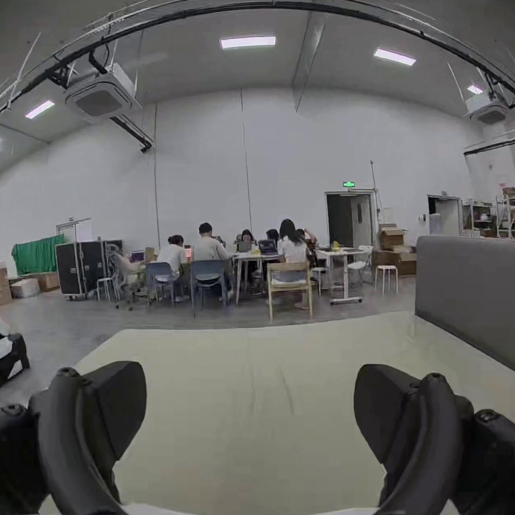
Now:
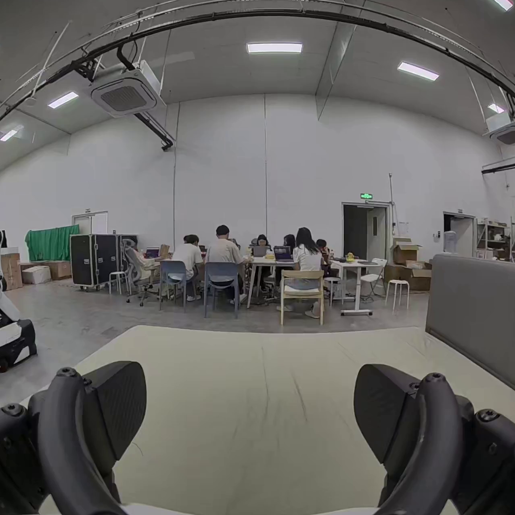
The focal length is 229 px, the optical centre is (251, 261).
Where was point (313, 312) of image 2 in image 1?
[302, 303]
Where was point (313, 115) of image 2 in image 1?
[291, 107]
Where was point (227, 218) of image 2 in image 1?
[209, 215]
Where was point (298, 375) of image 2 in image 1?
[284, 368]
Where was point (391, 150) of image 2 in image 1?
[371, 137]
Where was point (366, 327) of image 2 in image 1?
[356, 315]
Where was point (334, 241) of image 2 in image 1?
[319, 231]
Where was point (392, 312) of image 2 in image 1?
[382, 297]
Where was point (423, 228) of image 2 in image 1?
[408, 212]
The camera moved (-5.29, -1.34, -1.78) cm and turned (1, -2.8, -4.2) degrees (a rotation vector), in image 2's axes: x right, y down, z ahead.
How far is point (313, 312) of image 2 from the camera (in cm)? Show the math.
In image 1: (302, 303)
Lens distortion: small
Corrected for the turn = (302, 303) rotated by (-1, 2.8, 4.2) degrees = (311, 312)
Disparity in x = 311 - 313 = -2 px, too small to triangulate
Depth by eye ~ 320.3 cm
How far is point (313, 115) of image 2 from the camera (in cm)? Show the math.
In image 1: (291, 107)
Lens distortion: too large to triangulate
Depth by eye ~ 570.4 cm
